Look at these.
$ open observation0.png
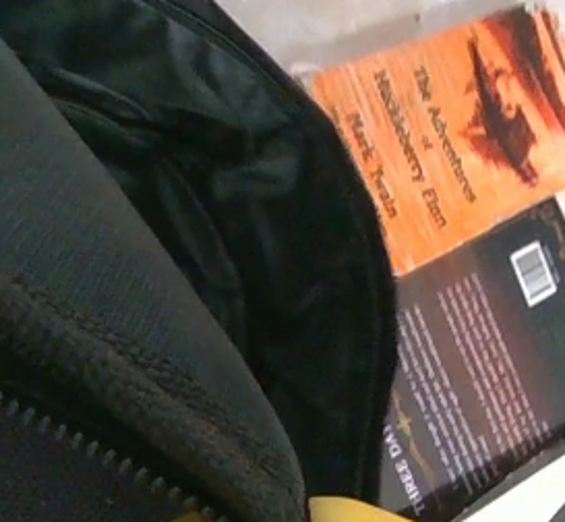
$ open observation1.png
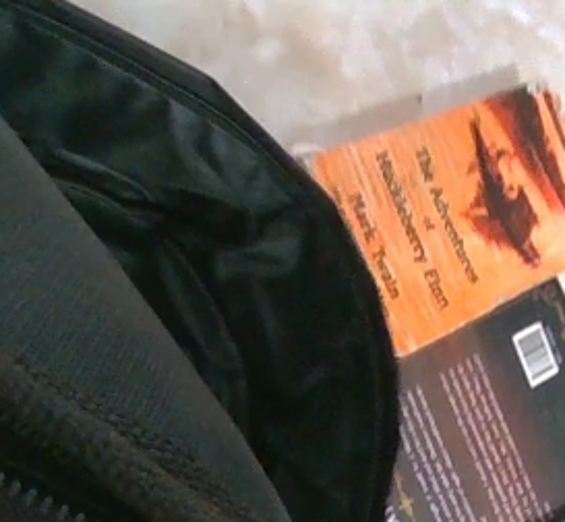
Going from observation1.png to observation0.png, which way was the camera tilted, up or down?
down
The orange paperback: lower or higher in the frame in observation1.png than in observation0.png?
lower
